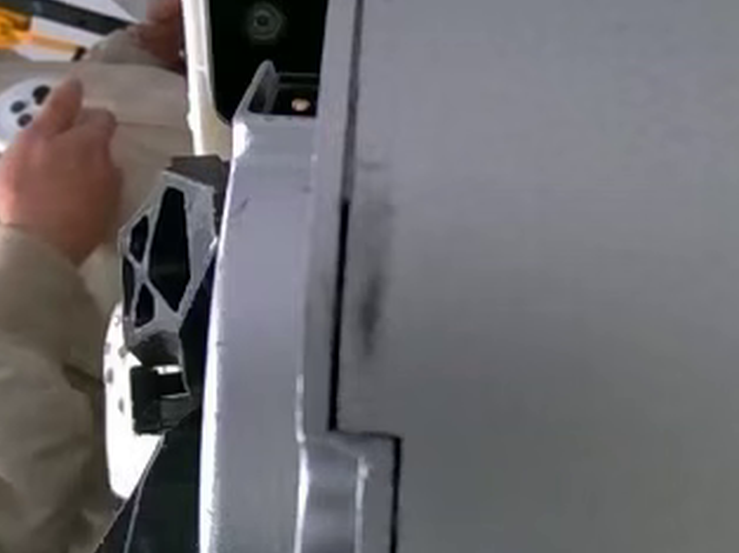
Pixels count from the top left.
[request] Looking at this photo, what's the depth of the point at (568, 410) in cm? Roughly is fine.
[reply] 6 centimeters.
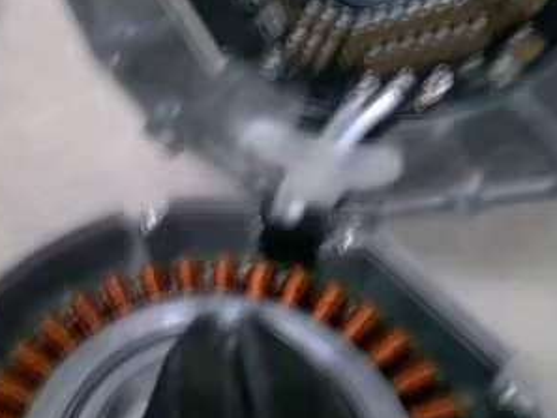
[request] Looking at this photo, what's the depth of the point at (302, 315) in cm? Roughly is fine.
[reply] 12 centimeters.
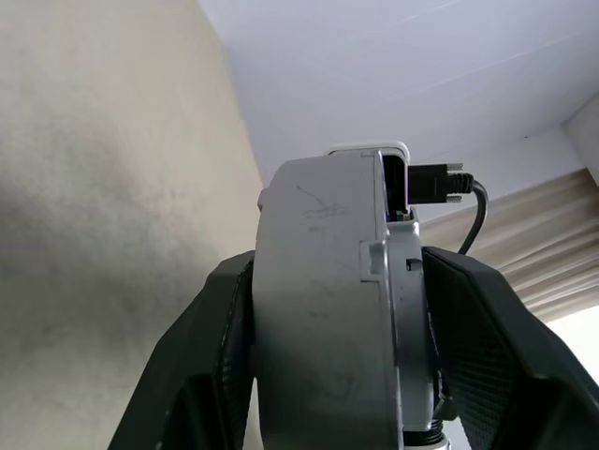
[request] Looking at this photo, what's the depth of the point at (387, 371) in cm? Roughly is fine.
[reply] 7 centimeters.
